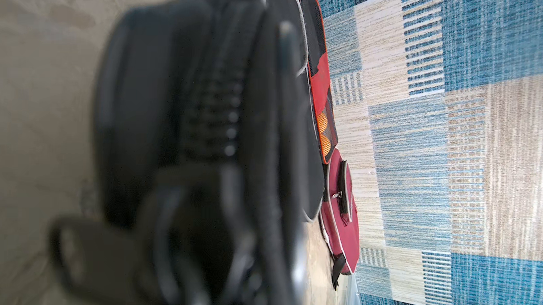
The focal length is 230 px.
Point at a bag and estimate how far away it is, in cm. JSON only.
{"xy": [339, 213], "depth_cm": 44.0}
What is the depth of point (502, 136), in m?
0.465
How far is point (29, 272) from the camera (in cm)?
8.0
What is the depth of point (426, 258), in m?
0.631
